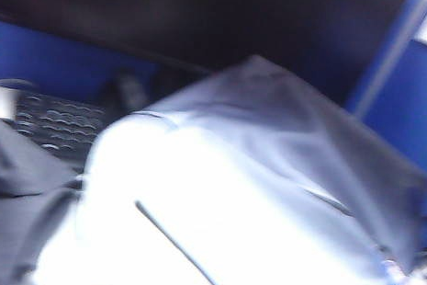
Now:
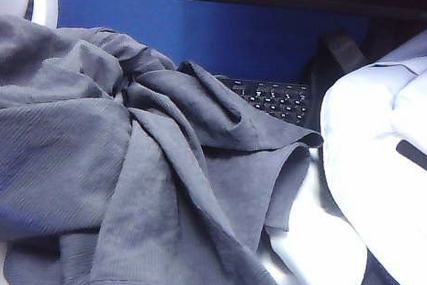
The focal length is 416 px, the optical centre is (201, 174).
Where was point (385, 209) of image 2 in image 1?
[115, 251]
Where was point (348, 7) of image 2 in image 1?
[137, 51]
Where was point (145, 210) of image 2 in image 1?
out of view
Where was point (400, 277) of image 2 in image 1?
out of view
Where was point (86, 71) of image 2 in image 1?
out of view
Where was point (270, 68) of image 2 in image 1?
[72, 81]
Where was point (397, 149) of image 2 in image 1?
[132, 204]
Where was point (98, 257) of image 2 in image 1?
out of view
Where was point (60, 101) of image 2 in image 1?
out of view
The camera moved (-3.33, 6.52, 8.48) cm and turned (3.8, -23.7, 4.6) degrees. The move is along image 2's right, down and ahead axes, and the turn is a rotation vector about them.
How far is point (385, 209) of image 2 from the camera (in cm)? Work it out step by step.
Same point in image 1: (115, 251)
Lens distortion: small
Without the rotation = (115, 251) rotated by (-3.8, 23.7, -4.6) degrees = (297, 280)
Disparity in x = 297 - 385 = -88 px
Pixels from centre = 297 - 201 = 96 px
Depth = (focal length * move right - pixels from centre * move ahead) / disparity = (416 * (-3.33) - 96 * 8.48) / (-88) = (-1385.28 - 814.08) / (-88) = -2199.36 / (-88) = 25.0 cm
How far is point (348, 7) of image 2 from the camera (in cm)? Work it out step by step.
Same point in image 1: (137, 51)
Lens distortion: small
Without the rotation = (137, 51) rotated by (-3.8, 23.7, -4.6) degrees = (303, 77)
Disparity in y = 77 - 7 = 70 px
Pixels from centre = 77 - 174 = -97 px
Depth = (focal length * move down - pixels from centre * move ahead) / disparity = (416 * 6.52 - (-97) * 8.48) / 70 = (2712.32 - (-822.56)) / 70 = 3534.88 / 70 = 50.5 cm
